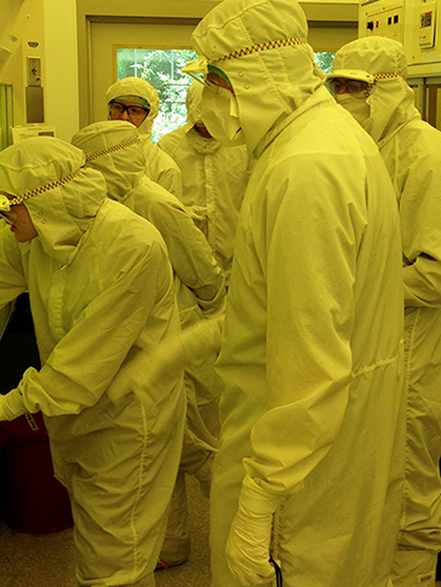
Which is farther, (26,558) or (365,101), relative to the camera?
(26,558)

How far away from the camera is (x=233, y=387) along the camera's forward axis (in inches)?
67.9

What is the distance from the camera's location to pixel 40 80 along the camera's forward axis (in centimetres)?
367

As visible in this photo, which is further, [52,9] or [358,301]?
[52,9]

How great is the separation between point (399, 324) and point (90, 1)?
3.77 metres

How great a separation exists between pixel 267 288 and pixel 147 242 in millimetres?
548

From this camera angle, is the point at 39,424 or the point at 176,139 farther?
the point at 176,139

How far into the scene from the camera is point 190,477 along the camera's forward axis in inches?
154

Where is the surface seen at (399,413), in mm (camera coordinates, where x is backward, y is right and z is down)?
(-1814, 379, 254)

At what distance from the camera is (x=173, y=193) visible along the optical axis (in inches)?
147

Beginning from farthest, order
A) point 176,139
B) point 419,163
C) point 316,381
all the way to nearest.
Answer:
point 176,139 → point 419,163 → point 316,381

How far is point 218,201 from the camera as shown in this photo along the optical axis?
3797mm

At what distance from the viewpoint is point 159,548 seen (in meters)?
2.20

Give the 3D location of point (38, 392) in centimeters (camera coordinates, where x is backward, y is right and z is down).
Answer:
(-203, -42, 23)

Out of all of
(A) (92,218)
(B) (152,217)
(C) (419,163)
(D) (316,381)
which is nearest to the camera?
(D) (316,381)

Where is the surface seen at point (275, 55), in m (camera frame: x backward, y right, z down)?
(-1.63, 0.11, -0.46)

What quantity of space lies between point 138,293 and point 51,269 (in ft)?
0.88

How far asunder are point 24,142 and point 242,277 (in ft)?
2.32

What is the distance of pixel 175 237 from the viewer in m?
2.94

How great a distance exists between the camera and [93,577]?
7.03 ft

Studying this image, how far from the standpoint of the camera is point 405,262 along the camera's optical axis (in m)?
2.60

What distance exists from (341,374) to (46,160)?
0.92 m

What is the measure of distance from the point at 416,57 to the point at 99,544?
250 cm
